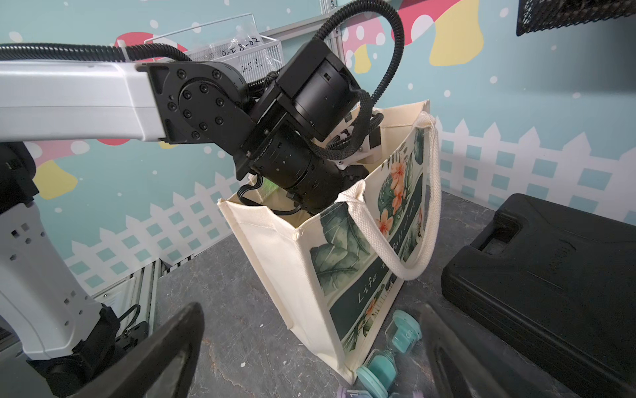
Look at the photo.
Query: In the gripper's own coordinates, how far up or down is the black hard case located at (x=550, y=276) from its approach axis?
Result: down: 5 in
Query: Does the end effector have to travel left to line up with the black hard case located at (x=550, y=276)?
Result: no
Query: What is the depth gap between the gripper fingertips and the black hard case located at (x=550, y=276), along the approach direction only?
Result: 6 in
